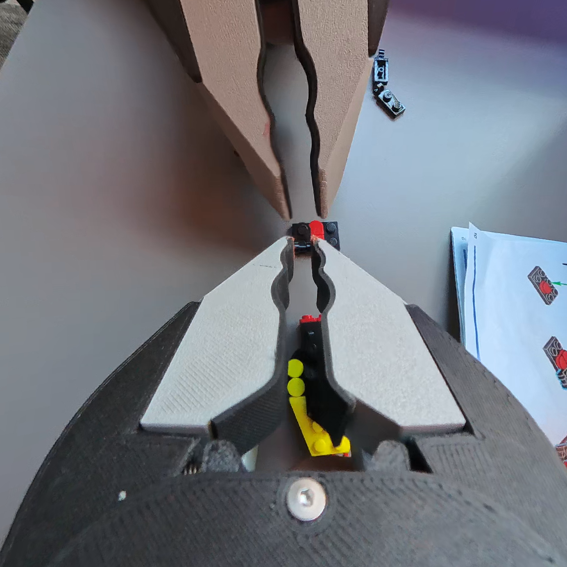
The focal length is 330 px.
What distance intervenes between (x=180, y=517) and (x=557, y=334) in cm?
17.0

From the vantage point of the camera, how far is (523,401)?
133mm

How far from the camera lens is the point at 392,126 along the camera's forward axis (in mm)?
185

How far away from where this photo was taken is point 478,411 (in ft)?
0.215

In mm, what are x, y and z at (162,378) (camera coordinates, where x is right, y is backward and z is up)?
(-26, -76, -21)

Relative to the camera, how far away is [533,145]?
0.586 ft

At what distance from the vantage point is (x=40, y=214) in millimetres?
183

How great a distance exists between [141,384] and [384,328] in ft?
0.195

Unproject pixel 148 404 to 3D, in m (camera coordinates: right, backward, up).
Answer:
(-0.027, -0.071, -0.025)

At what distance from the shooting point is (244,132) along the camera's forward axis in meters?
0.128

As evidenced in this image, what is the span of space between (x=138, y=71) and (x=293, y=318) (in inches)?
6.82

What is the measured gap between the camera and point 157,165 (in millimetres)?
186

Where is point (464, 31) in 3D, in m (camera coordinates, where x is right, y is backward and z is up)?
(0.114, -0.195, 0.159)

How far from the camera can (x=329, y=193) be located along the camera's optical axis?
0.142 metres

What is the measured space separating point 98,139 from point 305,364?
16.9cm

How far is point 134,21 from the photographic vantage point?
0.205 m

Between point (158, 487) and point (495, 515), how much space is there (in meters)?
0.051
